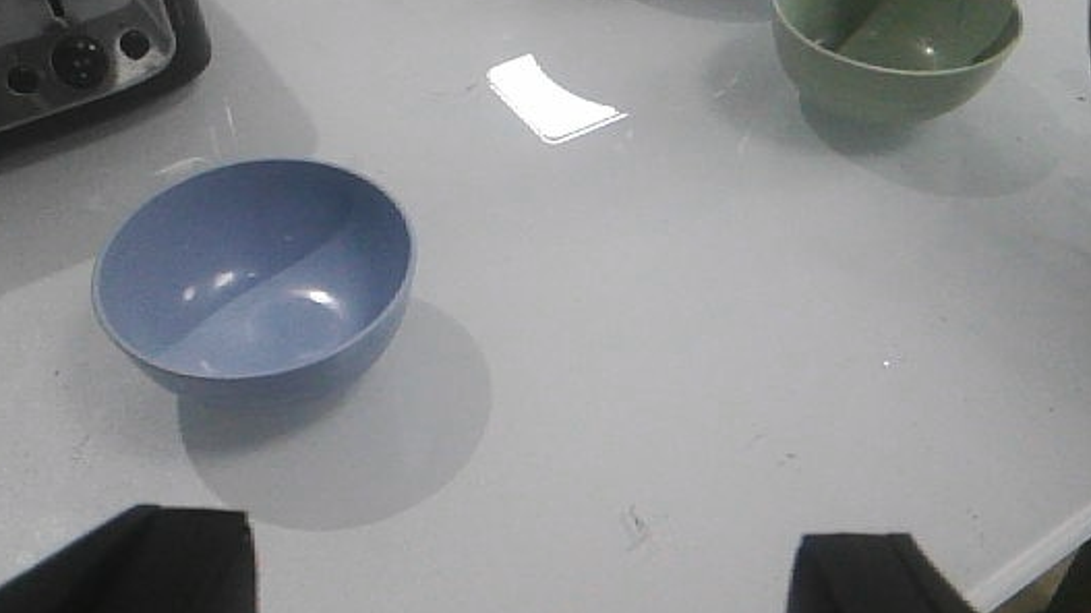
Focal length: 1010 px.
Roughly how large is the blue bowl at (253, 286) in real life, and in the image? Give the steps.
Actual size: about 13.2 cm
Opposite edges: (93, 288), (411, 274)
Size in the image = sqrt((411 - 93)^2 + (288 - 274)^2) = 318 px
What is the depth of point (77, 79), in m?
0.54
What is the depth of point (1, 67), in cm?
52.5
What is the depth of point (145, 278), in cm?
45.5
